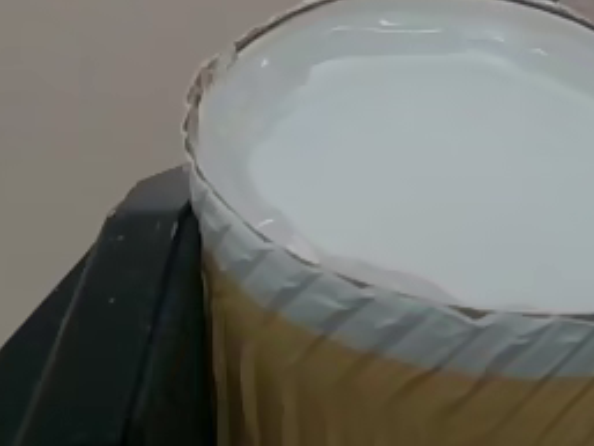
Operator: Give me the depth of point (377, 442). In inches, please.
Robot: I'd say 2.8in.
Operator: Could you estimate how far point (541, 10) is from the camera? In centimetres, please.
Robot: About 10.0cm.
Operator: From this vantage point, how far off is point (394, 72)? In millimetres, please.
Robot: I'd estimate 94mm.
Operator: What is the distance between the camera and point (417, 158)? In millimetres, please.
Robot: Maybe 82mm.
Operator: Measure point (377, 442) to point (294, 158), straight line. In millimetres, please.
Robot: It's about 25mm.
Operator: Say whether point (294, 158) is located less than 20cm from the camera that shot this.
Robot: yes
